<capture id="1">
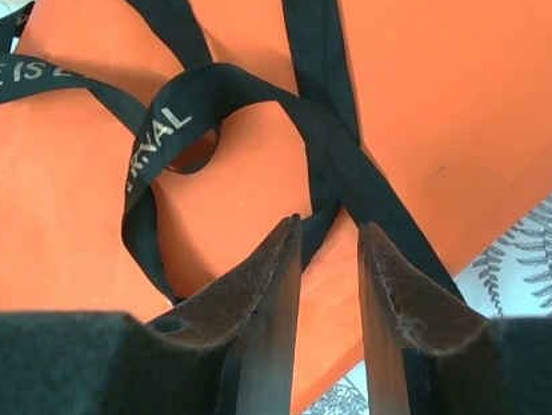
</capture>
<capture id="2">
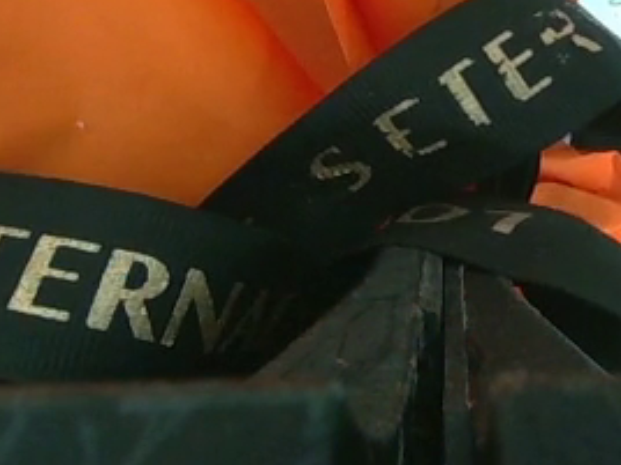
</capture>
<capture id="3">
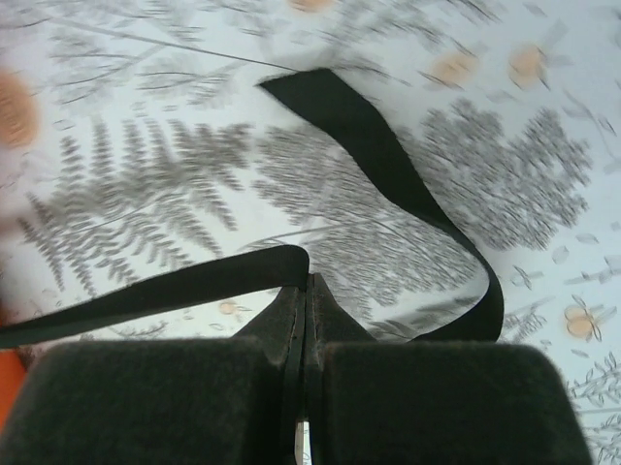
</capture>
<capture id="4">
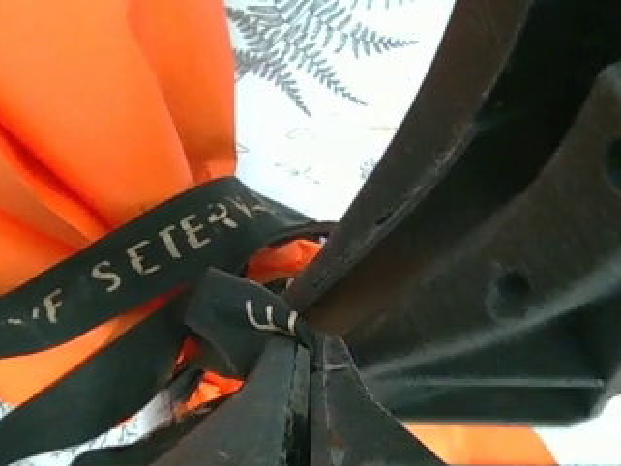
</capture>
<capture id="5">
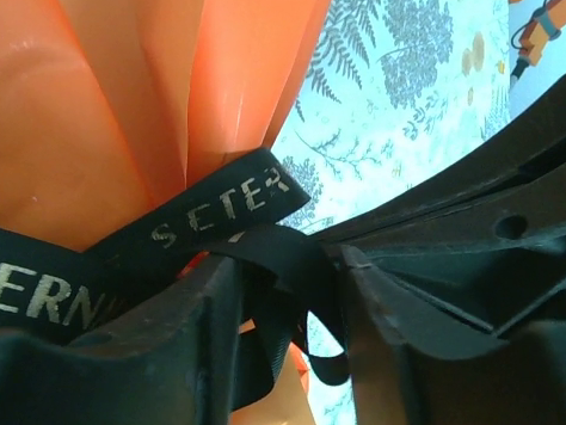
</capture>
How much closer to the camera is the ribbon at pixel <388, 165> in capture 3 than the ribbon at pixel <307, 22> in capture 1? 5.2 centimetres
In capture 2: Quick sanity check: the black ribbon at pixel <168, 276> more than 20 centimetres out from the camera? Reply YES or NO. NO
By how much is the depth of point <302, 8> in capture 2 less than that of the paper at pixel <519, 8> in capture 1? 7.7 centimetres
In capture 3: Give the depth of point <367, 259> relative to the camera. About 18.7 centimetres
